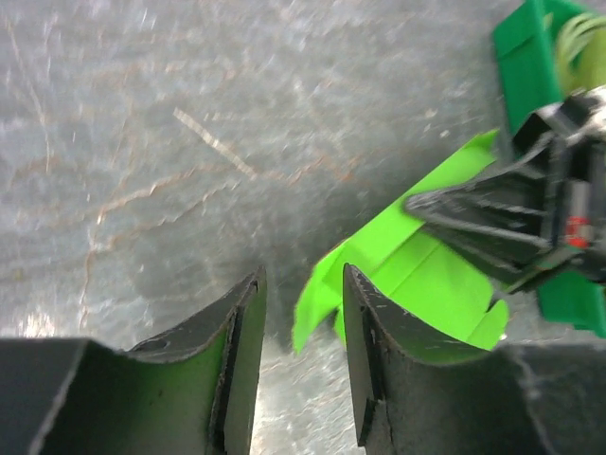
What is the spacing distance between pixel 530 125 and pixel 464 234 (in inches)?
5.62

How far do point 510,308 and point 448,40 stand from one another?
291 millimetres

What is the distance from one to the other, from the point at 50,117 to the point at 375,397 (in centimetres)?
23.5

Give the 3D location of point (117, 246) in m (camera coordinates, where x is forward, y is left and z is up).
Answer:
(0.217, 0.112, -0.011)

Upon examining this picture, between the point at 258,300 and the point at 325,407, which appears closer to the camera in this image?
the point at 258,300

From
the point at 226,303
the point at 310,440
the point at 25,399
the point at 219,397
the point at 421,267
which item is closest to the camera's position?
the point at 25,399

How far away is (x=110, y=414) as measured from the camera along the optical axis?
3.9cm

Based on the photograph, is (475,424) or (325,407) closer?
(475,424)

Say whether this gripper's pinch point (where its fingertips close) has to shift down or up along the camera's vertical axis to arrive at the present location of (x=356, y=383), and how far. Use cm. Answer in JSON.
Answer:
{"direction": "down", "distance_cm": 2.7}

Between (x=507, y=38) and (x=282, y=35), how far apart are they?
0.923ft

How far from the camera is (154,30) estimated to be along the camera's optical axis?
0.25 m

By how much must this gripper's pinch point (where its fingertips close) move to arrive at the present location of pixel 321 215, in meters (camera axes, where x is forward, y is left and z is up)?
(0.135, -0.012, 0.029)

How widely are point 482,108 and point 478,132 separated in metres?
0.03

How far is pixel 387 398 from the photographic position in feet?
0.22

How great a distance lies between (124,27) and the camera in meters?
0.24

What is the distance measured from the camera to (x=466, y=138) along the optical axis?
383 millimetres

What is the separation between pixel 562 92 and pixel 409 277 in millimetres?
266

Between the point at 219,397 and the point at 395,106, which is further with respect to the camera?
the point at 395,106

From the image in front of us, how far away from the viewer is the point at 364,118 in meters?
0.32

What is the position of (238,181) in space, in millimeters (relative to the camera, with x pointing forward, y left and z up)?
(259, 49, 33)

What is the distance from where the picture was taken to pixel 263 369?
0.791 ft

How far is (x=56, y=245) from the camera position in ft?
0.67

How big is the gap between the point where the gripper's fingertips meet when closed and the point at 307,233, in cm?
12.8

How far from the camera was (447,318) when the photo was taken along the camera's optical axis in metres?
0.32

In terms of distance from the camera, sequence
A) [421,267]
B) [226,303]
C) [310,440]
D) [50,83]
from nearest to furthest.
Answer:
[226,303] → [50,83] → [310,440] → [421,267]

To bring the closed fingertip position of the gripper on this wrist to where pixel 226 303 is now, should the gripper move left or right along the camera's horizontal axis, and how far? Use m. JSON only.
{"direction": "left", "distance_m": 0.021}

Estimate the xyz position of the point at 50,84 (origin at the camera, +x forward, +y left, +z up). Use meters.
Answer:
(0.218, 0.153, 0.085)
